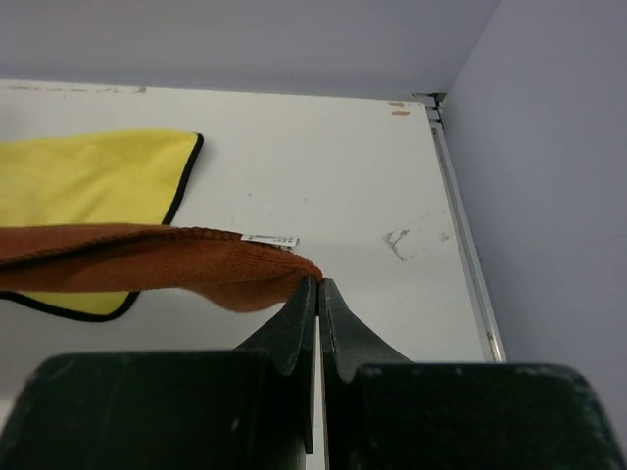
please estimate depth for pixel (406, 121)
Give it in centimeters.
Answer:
61.7 cm
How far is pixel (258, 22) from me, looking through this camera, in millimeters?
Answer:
520 mm
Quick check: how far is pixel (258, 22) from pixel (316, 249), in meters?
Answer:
0.319 m
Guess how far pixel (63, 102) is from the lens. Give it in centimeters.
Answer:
54.0 cm
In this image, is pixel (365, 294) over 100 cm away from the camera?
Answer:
no
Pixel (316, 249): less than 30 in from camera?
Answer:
yes
